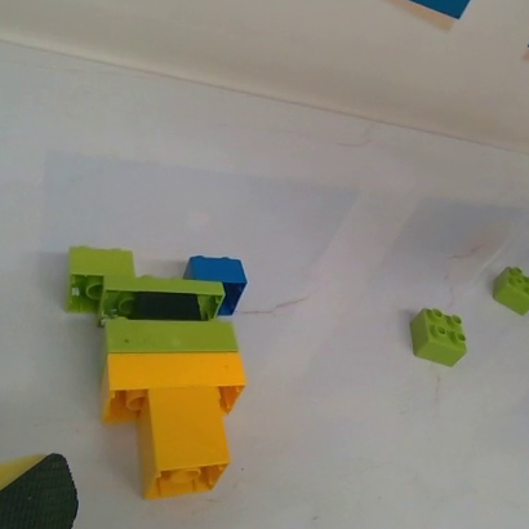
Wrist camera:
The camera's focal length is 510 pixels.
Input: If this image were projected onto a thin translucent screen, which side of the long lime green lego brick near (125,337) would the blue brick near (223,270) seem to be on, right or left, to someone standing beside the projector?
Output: right
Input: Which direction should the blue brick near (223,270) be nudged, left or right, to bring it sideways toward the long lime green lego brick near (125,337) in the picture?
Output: left
